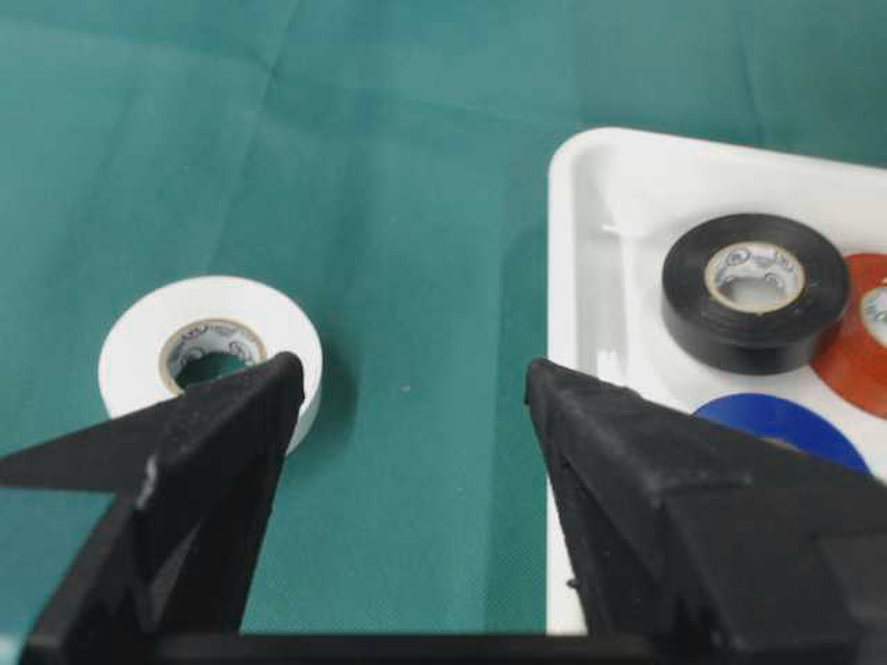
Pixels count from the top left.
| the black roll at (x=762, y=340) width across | 6.8 centimetres. |
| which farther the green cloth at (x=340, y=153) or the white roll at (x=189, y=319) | The green cloth. |
